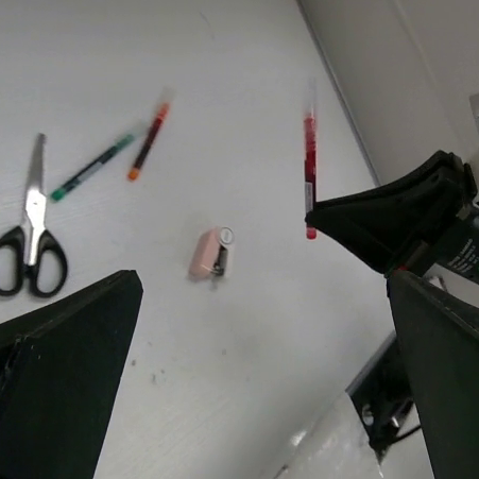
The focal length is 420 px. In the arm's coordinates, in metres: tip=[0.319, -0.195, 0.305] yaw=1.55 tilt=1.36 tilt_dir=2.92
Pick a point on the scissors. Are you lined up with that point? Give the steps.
Scissors: at (30, 240)
Going straight down, the gripper lands at: (40, 351)
Error right in the image ≈ -0.028 m
Error up in the image ≈ 0.091 m
Image right, in the arm's axes = (cos(yaw), sin(yaw)) = (cos(1.55), sin(1.55)) = (0.021, 1.000)
Image up, in the arm's axes = (-sin(yaw), cos(yaw)) = (-1.000, 0.021)
Move = error right * image right + error up * image up = -0.028 * (0.021, 1.000) + 0.091 * (-1.000, 0.021) = (-0.092, -0.026) m
Target = tip + move = (0.319, -0.195) + (-0.092, -0.026) = (0.227, -0.221) m
Distance to move = sqrt((-0.092)^2 + (-0.026)^2) = 0.096 m
Lined up (within 0.02 m)? 0.096 >= 0.02, so no
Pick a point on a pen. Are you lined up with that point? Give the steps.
Pen: at (124, 141)
Going straight down, the gripper lands at: (40, 351)
Error right in the image ≈ 0.038 m
Error up in the image ≈ 0.225 m
Image right, in the arm's axes = (cos(yaw), sin(yaw)) = (cos(1.55), sin(1.55)) = (0.021, 1.000)
Image up, in the arm's axes = (-sin(yaw), cos(yaw)) = (-1.000, 0.021)
Move = error right * image right + error up * image up = 0.038 * (0.021, 1.000) + 0.225 * (-1.000, 0.021) = (-0.224, 0.043) m
Target = tip + move = (0.319, -0.195) + (-0.224, 0.043) = (0.095, -0.152) m
Distance to move = sqrt((-0.224)^2 + 0.043^2) = 0.228 m
Lined up (within 0.02 m)? 0.228 >= 0.02, so no
